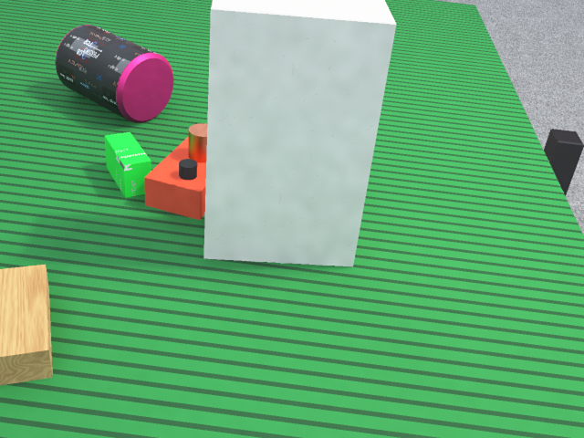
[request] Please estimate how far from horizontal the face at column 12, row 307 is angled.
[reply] 0°.
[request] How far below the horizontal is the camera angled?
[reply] 33°.
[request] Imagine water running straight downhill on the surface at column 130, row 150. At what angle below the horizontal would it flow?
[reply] 0°.
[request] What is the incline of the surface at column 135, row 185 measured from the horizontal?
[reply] 90°.
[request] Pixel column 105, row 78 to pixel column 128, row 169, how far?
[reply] 5.7 in.
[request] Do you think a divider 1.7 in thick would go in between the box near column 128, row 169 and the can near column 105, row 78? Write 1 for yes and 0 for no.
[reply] 1
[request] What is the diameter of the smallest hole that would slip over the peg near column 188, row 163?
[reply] 0.6 in.
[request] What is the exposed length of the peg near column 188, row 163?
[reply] 0.5 in.
